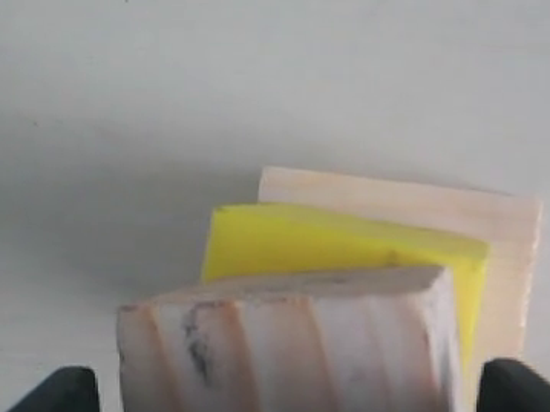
Who's farther from the camera here, the spot at column 366, row 397 or the spot at column 227, row 215? Tell me briefly. Answer: Probably the spot at column 227, row 215.
Who's farther from the camera here, the spot at column 285, row 346 or the spot at column 319, row 69? Tell me briefly. Answer: Probably the spot at column 319, row 69.
Who's farther from the camera here, the spot at column 350, row 389 or the spot at column 85, row 362? Tell me briefly. Answer: Probably the spot at column 85, row 362.
What's the depth of the spot at column 176, row 195 in this frame? Measure in cm. Round it. Tell me briefly. Answer: Estimated at 32 centimeters.
Find the distance between the spot at column 85, row 362 and the spot at column 350, row 389. Measure in cm. Round it. Tell me briefly. Answer: I'd say 26 centimeters.
The spot at column 319, row 69 and the spot at column 366, row 397: distance? Measure in cm. Round it. Tell me briefly. Answer: Around 21 centimeters, point to point.
